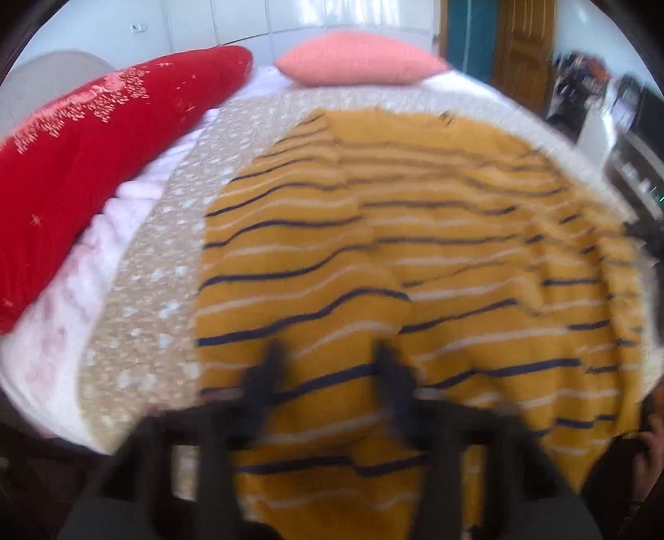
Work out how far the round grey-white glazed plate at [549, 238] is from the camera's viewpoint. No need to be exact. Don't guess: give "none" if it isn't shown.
none
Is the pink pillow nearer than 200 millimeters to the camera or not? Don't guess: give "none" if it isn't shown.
No
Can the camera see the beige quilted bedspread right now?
Yes
